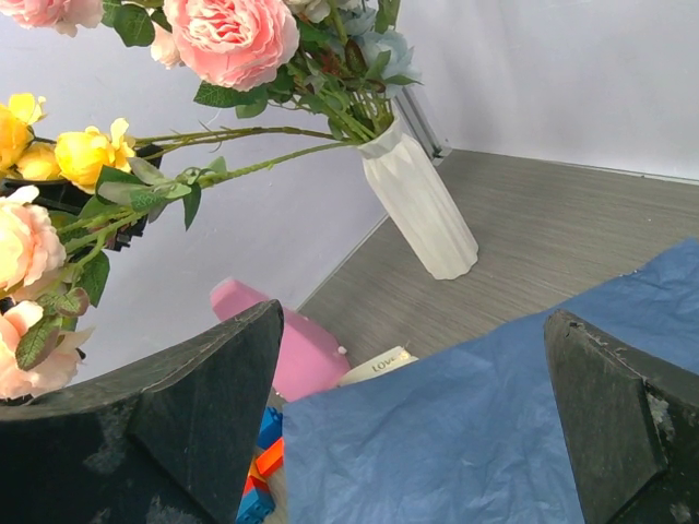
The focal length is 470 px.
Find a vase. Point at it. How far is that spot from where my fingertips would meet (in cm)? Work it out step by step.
Where the fingertips would meet: pixel (410, 317), depth ≈ 14.9 cm
Vase: pixel (422, 207), depth ≈ 59.2 cm
Ahead = object depth − fingertip depth = 59.2 − 14.9 = 44.3 cm
Right of the fingertips ≈ 0.6 cm
Down from the fingertips ≈ -8.7 cm
Straight-line distance = √(ahead² + right² + down²) = √(44.3² + 0.6² + (-8.7)²) = 45.2 cm
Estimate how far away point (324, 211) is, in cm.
87.3
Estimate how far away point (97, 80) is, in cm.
61.2
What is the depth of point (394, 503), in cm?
48.0
